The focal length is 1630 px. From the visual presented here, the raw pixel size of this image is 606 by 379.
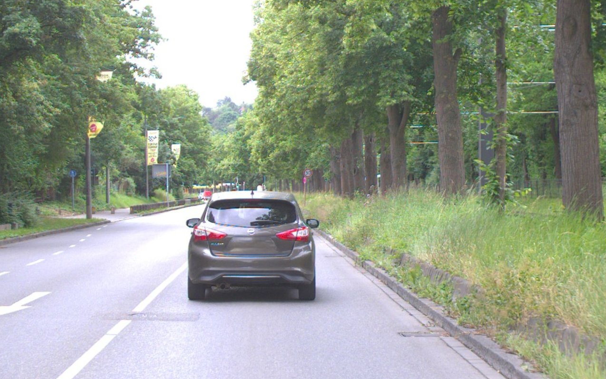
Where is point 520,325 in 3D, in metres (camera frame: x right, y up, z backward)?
(1.96, -1.22, -14.67)

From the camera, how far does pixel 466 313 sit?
18.2 meters

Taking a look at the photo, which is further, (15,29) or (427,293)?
(15,29)

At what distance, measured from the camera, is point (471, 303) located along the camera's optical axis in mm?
17859

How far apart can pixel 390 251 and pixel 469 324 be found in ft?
51.2

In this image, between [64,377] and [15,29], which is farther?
[15,29]

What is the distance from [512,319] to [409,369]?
1.35 m

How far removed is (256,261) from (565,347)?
954 cm

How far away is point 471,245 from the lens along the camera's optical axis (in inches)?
868

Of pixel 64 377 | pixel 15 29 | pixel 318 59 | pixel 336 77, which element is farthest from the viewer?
pixel 318 59

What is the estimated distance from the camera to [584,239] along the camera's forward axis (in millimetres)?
19151

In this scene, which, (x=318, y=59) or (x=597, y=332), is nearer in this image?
(x=597, y=332)

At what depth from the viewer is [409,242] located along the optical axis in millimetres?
31263

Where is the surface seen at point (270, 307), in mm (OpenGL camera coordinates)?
(-425, -1512, -21128)

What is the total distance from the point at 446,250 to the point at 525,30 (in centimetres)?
963

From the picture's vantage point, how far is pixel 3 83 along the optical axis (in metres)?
49.5

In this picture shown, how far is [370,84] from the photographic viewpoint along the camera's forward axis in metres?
52.6

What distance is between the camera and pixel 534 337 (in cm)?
1490

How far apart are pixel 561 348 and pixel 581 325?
1.47 metres

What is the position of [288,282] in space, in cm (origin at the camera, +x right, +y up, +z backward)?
(-19, -121, -2137)

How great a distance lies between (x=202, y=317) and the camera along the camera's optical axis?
19418 mm

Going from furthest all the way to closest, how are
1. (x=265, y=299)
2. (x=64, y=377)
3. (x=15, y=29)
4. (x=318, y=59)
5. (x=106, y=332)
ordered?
(x=318, y=59), (x=15, y=29), (x=265, y=299), (x=106, y=332), (x=64, y=377)

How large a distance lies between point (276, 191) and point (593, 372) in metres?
12.1
